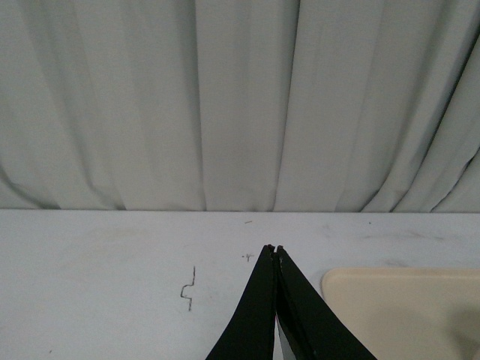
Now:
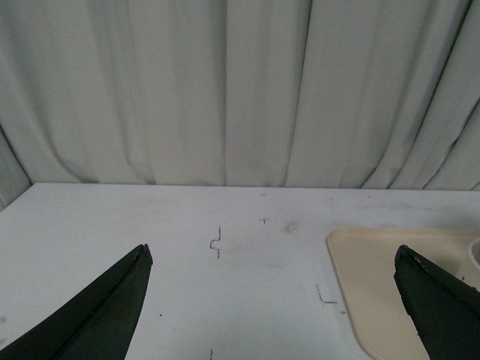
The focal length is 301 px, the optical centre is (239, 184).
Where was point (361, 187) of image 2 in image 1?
[362, 210]
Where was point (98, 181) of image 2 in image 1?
[59, 207]
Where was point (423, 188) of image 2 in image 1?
[432, 211]
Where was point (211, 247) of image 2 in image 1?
[182, 295]
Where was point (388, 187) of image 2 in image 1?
[392, 210]
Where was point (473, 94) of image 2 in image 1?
out of view
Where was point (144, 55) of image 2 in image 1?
[96, 63]
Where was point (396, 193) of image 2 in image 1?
[402, 217]
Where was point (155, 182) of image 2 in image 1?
[125, 207]
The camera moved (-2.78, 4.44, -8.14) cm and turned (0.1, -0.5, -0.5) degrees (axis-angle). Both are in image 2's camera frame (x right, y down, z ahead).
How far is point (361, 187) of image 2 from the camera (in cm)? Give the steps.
Match in image 1: (362, 210)
Lens distortion: small
Without the rotation = (362, 210) rotated by (-0.1, 0.5, 0.5) degrees = (365, 212)
Disparity in y = 212 - 187 = 25 px
Pixels from centre = 212 - 184 = 28 px
Depth = (focal length * move down - pixels from centre * move ahead) / disparity = (301 * 4.44 - 28 * (-8.14)) / 25 = (1336.44 - (-227.92)) / 25 = 1564.36 / 25 = 62.6 cm
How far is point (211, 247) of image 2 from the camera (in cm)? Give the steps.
Match in image 1: (182, 295)
Lens distortion: small
Without the rotation = (182, 295) rotated by (-0.1, 0.5, 0.5) degrees = (184, 295)
Disparity in y = 295 - 247 = 48 px
Pixels from centre = 295 - 184 = 111 px
Depth = (focal length * move down - pixels from centre * move ahead) / disparity = (301 * 4.44 - 111 * (-8.14)) / 48 = (1336.44 - (-903.54)) / 48 = 2239.98 / 48 = 46.7 cm
